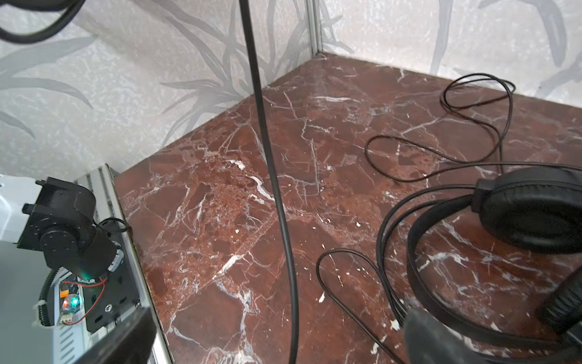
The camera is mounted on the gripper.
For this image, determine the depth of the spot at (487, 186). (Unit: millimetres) 308 millimetres
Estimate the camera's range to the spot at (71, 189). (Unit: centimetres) 33.8 centimetres
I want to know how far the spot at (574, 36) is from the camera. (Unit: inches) 17.7 inches
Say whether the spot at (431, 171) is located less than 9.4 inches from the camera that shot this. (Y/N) N
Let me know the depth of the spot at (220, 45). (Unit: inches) 27.0 inches
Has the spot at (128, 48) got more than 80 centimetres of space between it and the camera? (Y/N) N
